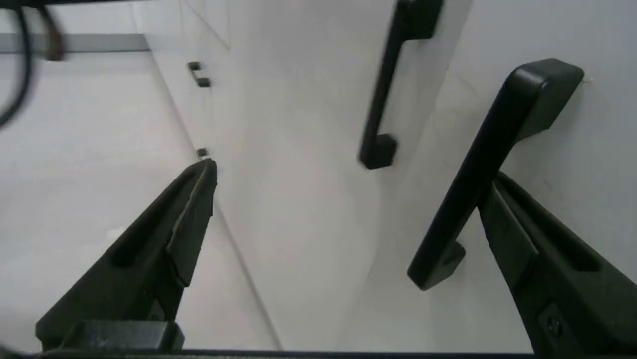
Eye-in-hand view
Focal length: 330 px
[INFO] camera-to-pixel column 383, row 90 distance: 7.0 inches
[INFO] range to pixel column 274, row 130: 14.3 inches
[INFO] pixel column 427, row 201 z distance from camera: 7.2 inches
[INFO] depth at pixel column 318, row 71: 10.2 inches
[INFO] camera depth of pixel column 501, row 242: 3.9 inches
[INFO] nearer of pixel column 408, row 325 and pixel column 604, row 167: pixel column 604, row 167
